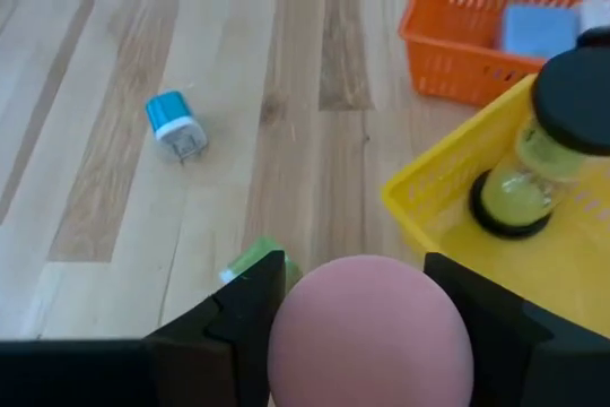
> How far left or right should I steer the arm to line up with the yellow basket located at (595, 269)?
Right: 14.2 centimeters
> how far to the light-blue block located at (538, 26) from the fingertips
Approx. 23.1 centimeters
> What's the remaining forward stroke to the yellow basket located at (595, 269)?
Approx. 8.2 centimeters
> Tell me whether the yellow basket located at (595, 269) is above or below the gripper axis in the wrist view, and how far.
Down: 4.8 centimeters
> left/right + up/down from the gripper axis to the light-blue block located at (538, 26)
Right: 13.2 centimeters, then up: 8.2 centimeters
